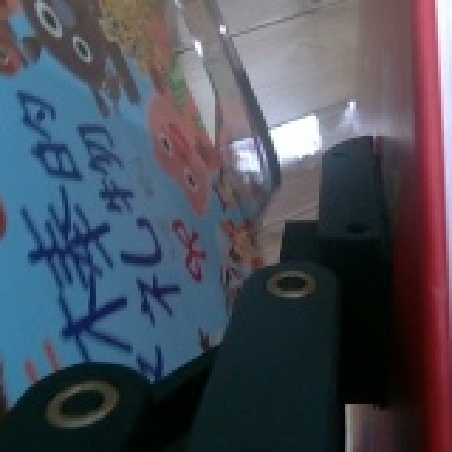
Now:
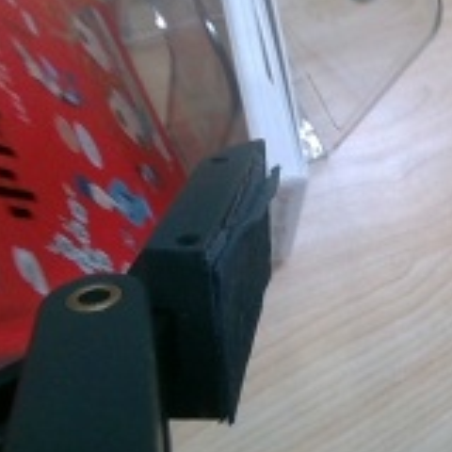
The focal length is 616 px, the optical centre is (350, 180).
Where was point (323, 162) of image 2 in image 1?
out of view
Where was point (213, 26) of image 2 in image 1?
moved
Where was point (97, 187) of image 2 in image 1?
moved
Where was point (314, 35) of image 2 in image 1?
out of view
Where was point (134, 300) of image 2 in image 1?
on the gripper
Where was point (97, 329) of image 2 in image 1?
on the gripper
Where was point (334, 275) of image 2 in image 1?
out of view
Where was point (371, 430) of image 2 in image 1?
out of view
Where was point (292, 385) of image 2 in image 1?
out of view
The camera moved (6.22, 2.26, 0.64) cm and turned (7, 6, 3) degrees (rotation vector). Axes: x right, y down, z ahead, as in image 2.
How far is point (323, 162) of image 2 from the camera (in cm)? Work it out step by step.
In image 1: out of view, so can't triangulate
Depth ≈ 34.9 cm
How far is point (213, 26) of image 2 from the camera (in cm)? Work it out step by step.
In image 1: it moved, so can't triangulate
Depth ≈ 20.9 cm
